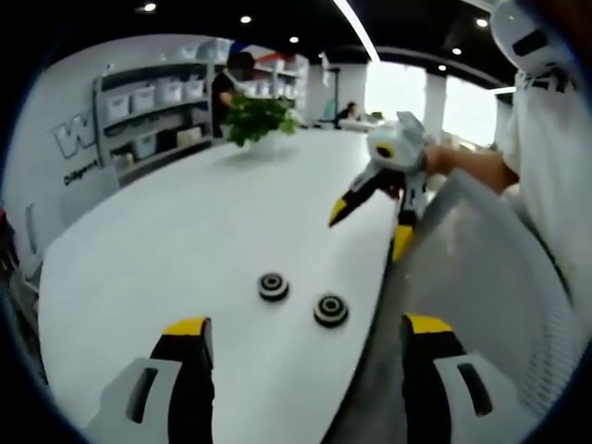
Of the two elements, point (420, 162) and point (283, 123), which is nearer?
point (420, 162)

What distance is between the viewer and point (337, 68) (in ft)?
5.065

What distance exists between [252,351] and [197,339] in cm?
15.2

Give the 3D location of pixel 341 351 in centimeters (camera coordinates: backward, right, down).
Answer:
(-19.2, 4.6, 14.4)

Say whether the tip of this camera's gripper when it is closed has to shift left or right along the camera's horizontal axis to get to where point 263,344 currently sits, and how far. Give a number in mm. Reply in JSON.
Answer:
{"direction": "left", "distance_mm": 50}

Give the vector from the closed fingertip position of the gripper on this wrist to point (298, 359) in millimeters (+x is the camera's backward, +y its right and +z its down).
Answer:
(-70, -8, 90)

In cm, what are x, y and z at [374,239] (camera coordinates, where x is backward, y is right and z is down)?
(-36.4, 13.9, 2.2)

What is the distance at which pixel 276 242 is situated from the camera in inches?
14.03

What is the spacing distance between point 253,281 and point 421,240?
270 millimetres

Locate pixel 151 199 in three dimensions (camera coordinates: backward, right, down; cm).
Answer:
(-54.5, -54.0, -10.1)

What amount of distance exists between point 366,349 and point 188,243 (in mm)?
367

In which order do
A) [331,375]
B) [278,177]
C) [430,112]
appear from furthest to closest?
[430,112] → [278,177] → [331,375]

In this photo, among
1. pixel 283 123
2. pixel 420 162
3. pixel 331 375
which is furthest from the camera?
pixel 283 123

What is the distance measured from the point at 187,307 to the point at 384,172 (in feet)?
1.174

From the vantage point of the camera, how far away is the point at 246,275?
29.2 centimetres

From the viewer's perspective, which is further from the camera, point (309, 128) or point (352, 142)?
point (309, 128)

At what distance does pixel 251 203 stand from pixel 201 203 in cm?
15.3

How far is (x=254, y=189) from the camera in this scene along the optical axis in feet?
1.832

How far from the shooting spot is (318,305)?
0.754ft

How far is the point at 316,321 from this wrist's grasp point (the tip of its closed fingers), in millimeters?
125

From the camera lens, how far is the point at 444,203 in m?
0.248

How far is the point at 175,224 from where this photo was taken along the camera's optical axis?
0.411 metres

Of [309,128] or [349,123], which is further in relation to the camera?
[349,123]

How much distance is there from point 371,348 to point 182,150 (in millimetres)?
2929

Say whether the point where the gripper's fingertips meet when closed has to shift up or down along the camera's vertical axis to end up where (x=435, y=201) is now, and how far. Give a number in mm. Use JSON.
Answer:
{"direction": "up", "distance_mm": 103}

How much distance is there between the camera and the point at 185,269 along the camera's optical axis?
11.57 inches

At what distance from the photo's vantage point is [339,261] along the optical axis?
31.6 cm
